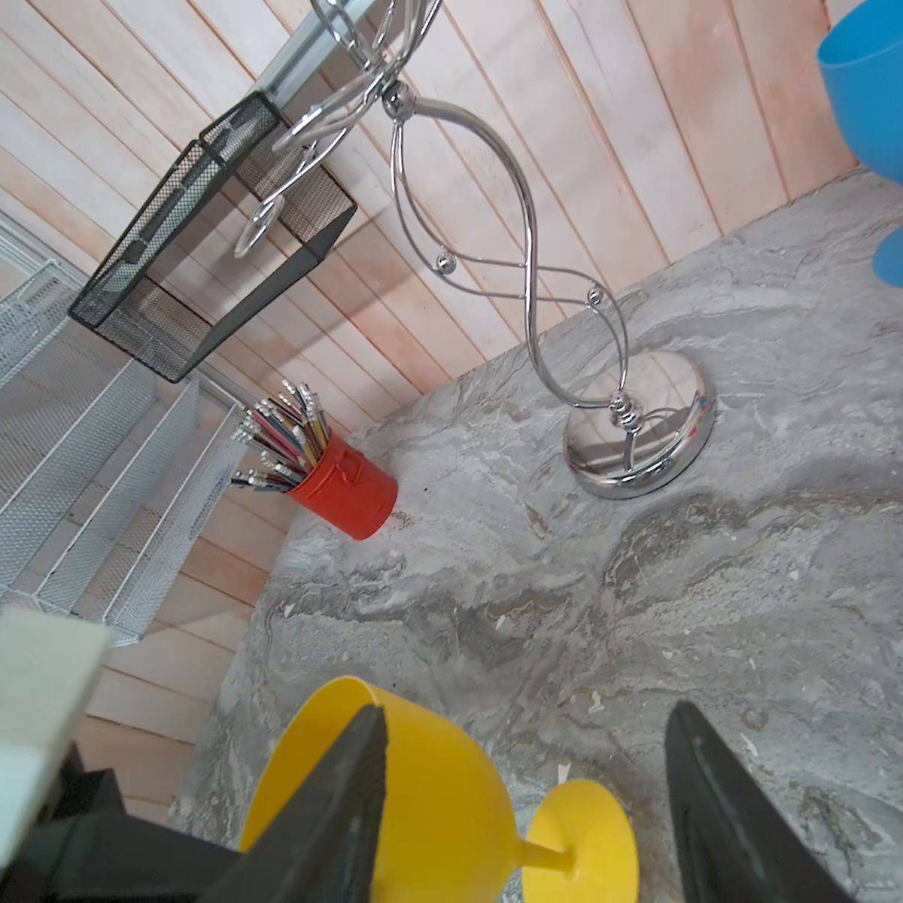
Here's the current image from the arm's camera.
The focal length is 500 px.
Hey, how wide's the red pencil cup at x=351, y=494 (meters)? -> 0.11 m
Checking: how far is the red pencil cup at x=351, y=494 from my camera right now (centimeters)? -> 62 cm
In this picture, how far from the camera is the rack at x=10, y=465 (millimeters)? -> 582 mm
